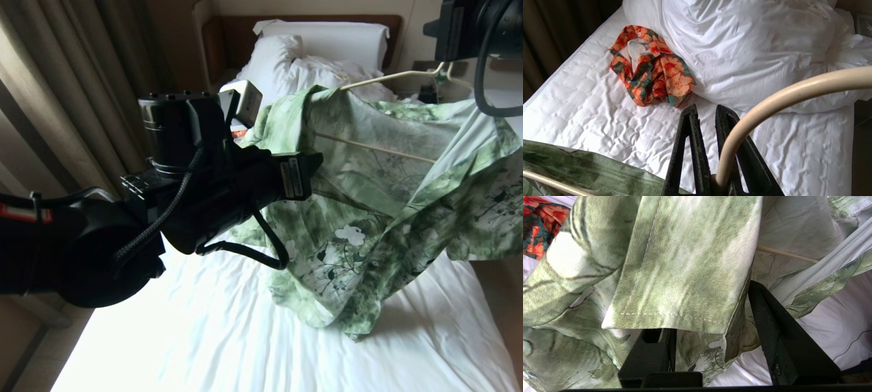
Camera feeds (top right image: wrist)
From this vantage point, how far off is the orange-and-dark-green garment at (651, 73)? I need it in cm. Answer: Its depth is about 95.0cm.
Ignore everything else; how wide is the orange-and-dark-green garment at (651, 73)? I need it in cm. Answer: roughly 23.5cm
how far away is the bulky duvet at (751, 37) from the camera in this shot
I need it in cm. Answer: Looks like 86.0cm.
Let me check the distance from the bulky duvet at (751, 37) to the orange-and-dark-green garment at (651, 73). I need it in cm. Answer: It comes to 37.2cm.
